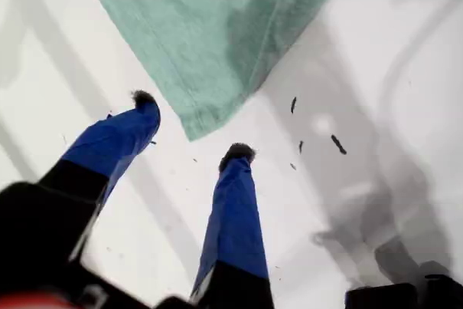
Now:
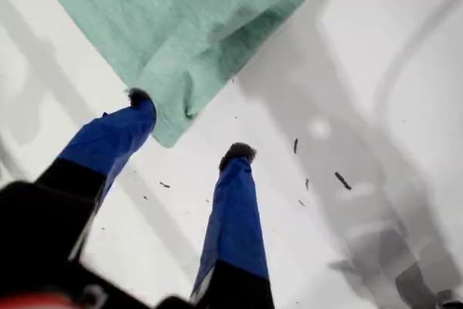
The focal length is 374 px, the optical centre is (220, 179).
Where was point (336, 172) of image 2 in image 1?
[332, 135]
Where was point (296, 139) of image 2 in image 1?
[295, 98]
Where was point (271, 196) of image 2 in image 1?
[261, 159]
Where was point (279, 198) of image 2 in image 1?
[269, 162]
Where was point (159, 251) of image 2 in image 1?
[141, 210]
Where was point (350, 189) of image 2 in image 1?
[345, 153]
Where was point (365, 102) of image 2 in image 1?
[368, 65]
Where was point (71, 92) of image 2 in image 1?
[57, 33]
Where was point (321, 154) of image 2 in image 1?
[317, 118]
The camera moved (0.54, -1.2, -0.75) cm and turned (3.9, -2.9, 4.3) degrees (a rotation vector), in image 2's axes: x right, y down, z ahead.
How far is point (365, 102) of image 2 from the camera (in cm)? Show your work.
Match in image 1: (368, 65)
Lens distortion: small
Without the rotation = (368, 65) rotated by (-3.9, 2.9, -4.3) degrees = (379, 79)
Disparity in y = 79 - 102 = -23 px
Pixels from centre = 79 - 179 = -100 px
Depth = (focal length * move down - pixels from centre * move ahead) / disparity = (374 * (-1.2) - (-100) * (-0.75)) / (-23) = (-448.8 - 75) / (-23) = -523.8 / (-23) = 22.8 cm
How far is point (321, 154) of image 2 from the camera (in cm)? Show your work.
Match in image 1: (317, 118)
Lens distortion: small
Without the rotation = (317, 118) rotated by (-3.9, 2.9, -4.3) degrees = (333, 135)
Disparity in y = 135 - 154 = -19 px
Pixels from centre = 135 - 179 = -44 px
Depth = (focal length * move down - pixels from centre * move ahead) / disparity = (374 * (-1.2) - (-44) * (-0.75)) / (-19) = (-448.8 - 33) / (-19) = -481.8 / (-19) = 25.4 cm
